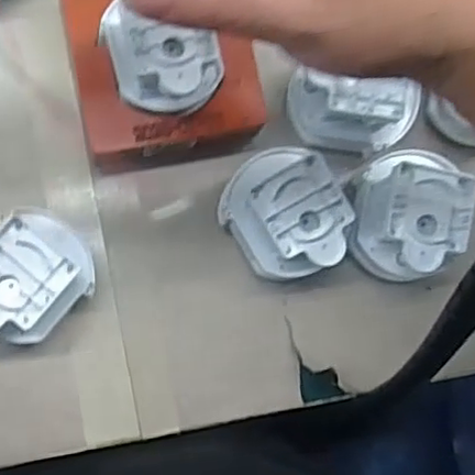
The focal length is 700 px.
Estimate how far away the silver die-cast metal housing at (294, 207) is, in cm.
38.7
